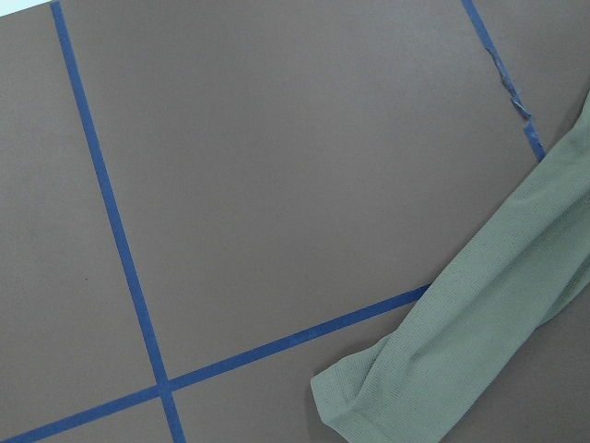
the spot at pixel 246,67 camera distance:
42.2 centimetres.
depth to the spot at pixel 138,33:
42.7 centimetres.
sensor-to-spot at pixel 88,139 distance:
40.6 centimetres.
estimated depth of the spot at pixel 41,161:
40.2 centimetres.
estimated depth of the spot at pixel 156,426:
36.2 centimetres.
